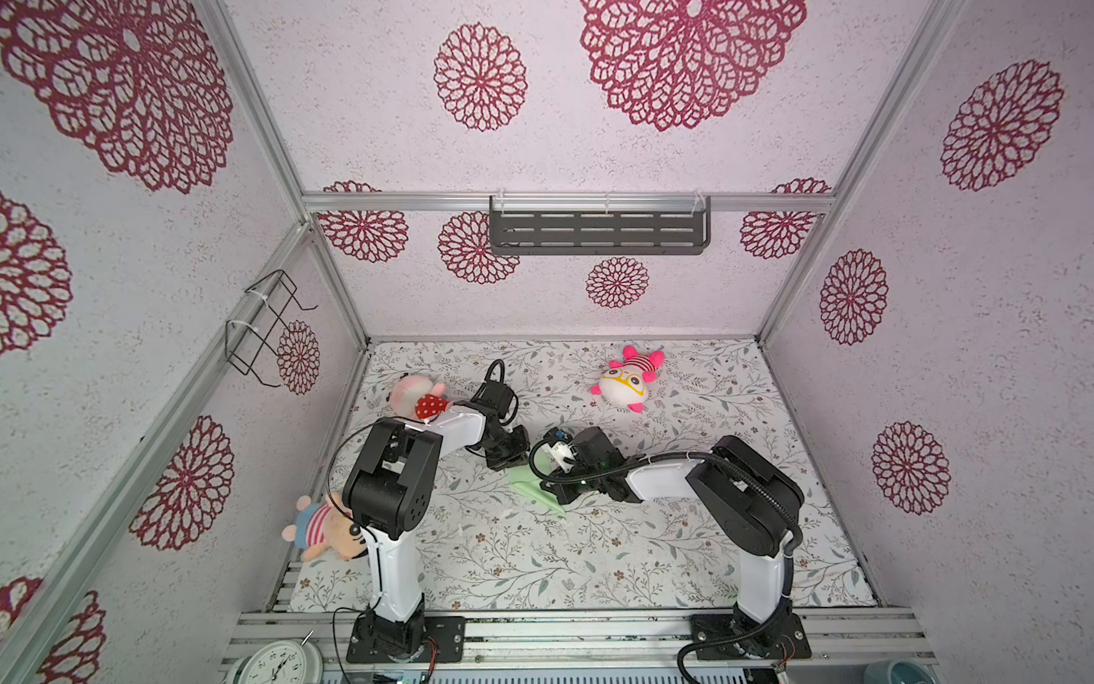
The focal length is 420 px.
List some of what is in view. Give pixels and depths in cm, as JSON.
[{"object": "white pink owl plush", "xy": [625, 385], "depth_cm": 103.0}]
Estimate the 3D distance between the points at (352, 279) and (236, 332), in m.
0.429
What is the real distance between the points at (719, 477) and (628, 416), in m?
0.531
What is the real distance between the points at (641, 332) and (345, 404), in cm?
87.3
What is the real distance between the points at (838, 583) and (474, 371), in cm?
93.0
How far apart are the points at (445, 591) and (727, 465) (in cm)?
57.1
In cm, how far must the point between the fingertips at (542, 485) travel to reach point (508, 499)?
8.0
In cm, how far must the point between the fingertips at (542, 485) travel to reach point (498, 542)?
15.3
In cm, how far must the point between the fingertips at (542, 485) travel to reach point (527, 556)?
15.4
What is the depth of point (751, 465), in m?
0.546
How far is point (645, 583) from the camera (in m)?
0.819
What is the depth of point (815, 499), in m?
0.936
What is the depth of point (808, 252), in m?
1.039
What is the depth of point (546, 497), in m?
0.919
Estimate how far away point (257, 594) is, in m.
0.832
